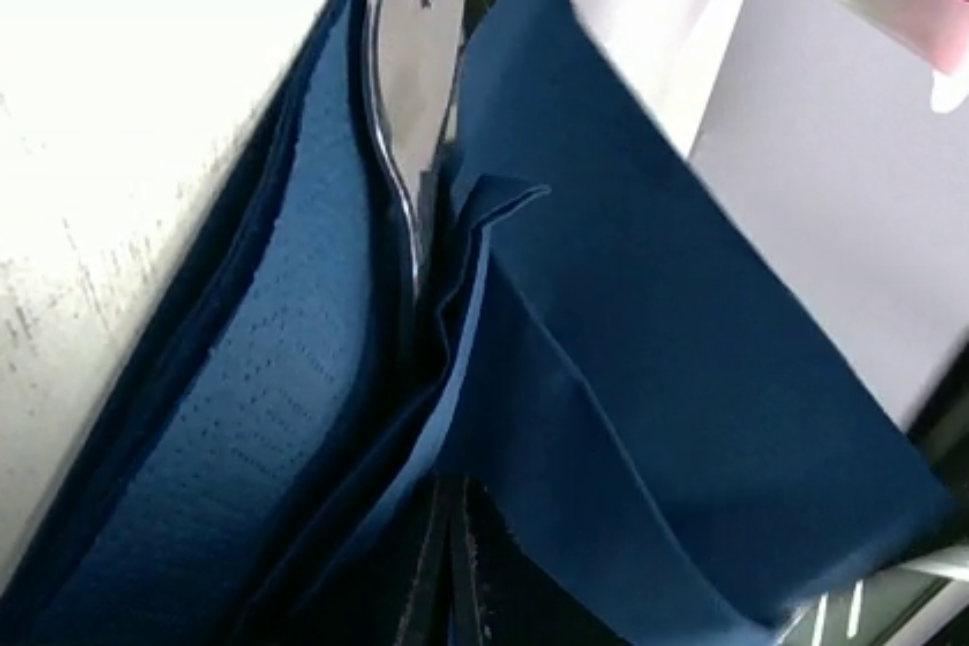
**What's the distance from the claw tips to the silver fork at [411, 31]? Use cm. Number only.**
7.8

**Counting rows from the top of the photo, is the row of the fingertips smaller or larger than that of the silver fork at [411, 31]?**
larger

